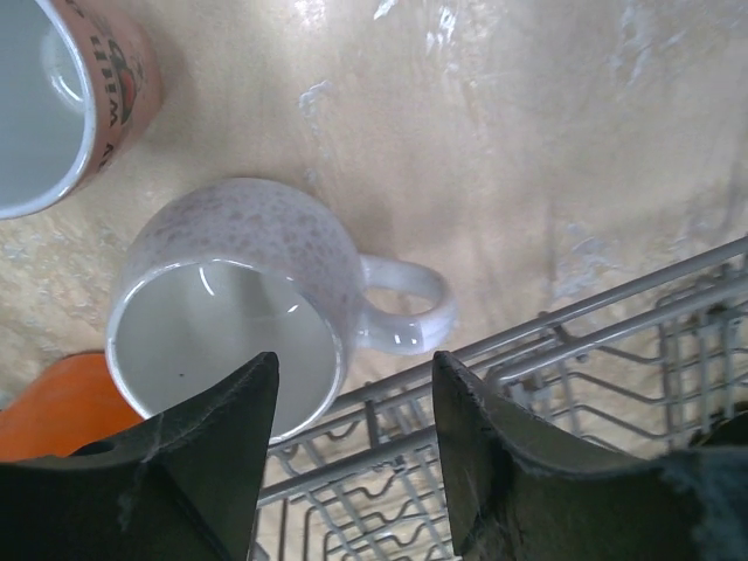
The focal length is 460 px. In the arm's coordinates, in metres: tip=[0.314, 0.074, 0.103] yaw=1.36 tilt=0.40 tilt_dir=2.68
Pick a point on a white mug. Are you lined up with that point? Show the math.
White mug: pixel (216, 295)
Spot straight below the gripper: (353, 346)
Gap right in the image ≈ -0.064 m
Gap up in the image ≈ -0.018 m, ignoring height (the point only appears above the landing spot because of the viewpoint)
Image right, in the arm's axes = (cos(yaw), sin(yaw)) = (cos(1.36), sin(1.36)) = (0.209, 0.978)
Image up, in the arm's axes = (-sin(yaw), cos(yaw)) = (-0.978, 0.209)
Move = gap right × image right + gap up × image up = -0.064 × (0.209, 0.978) + (-0.018) × (-0.978, 0.209) = (0.004, -0.066) m
Target = tip + move = (0.314, 0.074) + (0.004, -0.066) = (0.318, 0.008) m
Length of the move = √(0.004² + (-0.066)²) = 0.066 m
Lined up (within 0.02 m)? 0.066 ≥ 0.02, so no
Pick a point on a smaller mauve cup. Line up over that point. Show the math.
Smaller mauve cup: pixel (78, 67)
Spot straight below the gripper: (353, 346)
Gap right in the image ≈ -0.064 m
Gap up in the image ≈ 0.085 m
Image right, in the arm's axes = (cos(yaw), sin(yaw)) = (cos(1.36), sin(1.36)) = (0.209, 0.978)
Image up, in the arm's axes = (-sin(yaw), cos(yaw)) = (-0.978, 0.209)
Move = gap right × image right + gap up × image up = -0.064 × (0.209, 0.978) + 0.085 × (-0.978, 0.209) = (-0.097, -0.045) m
Target = tip + move = (0.314, 0.074) + (-0.097, -0.045) = (0.217, 0.029) m
Length of the move = √((-0.097)² + (-0.045)²) = 0.107 m
Lined up before moving (within 0.02 m)? 0.107 ≥ 0.02, so no
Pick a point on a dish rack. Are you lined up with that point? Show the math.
Dish rack: pixel (669, 362)
Spot straight below the gripper: (353, 346)
Gap right in the image ≈ 0.202 m
Gap up in the image ≈ -0.078 m
Image right, in the arm's axes = (cos(yaw), sin(yaw)) = (cos(1.36), sin(1.36)) = (0.209, 0.978)
Image up, in the arm's axes = (-sin(yaw), cos(yaw)) = (-0.978, 0.209)
Move = gap right × image right + gap up × image up = 0.202 × (0.209, 0.978) + (-0.078) × (-0.978, 0.209) = (0.119, 0.181) m
Target = tip + move = (0.314, 0.074) + (0.119, 0.181) = (0.433, 0.255) m
Length of the move = √(0.119² + 0.181²) = 0.217 m
Lined up (within 0.02 m)? 0.217 ≥ 0.02, so no
